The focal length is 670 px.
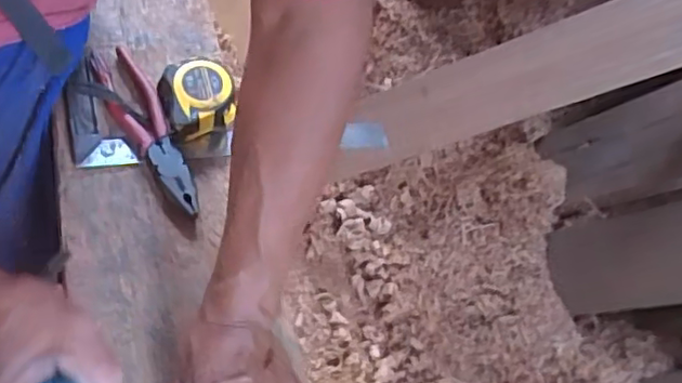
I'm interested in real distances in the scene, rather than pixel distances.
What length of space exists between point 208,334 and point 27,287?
0.162m

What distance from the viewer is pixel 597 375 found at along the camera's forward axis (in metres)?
0.919

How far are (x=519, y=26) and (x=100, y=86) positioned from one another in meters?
0.664

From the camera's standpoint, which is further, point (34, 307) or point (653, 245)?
point (653, 245)

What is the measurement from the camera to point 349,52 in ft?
1.353

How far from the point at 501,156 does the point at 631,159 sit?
0.179 m

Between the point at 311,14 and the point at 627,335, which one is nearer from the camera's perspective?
the point at 311,14

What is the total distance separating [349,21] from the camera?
15.93 inches

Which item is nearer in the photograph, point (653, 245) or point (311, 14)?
point (311, 14)

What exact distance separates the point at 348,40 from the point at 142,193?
0.817 ft

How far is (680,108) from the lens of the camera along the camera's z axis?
2.751ft

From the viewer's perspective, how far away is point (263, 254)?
0.456 m

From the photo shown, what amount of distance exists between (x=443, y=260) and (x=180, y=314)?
1.768ft

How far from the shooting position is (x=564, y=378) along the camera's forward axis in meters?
0.919

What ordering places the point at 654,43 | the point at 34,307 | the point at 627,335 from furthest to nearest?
the point at 627,335 > the point at 654,43 > the point at 34,307

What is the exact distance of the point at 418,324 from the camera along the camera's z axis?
3.187ft

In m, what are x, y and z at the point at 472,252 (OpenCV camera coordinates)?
(0.169, 0.084, 0.982)

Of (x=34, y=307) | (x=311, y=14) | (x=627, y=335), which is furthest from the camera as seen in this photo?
(x=627, y=335)

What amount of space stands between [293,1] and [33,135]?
0.325 meters

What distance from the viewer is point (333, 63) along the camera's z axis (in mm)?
413

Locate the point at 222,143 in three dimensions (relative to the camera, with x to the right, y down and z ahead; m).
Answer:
(-0.113, -0.045, 0.621)

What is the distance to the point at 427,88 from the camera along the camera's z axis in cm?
86.0

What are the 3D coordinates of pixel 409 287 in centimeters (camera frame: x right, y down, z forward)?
(8.9, 13.6, 100.0)
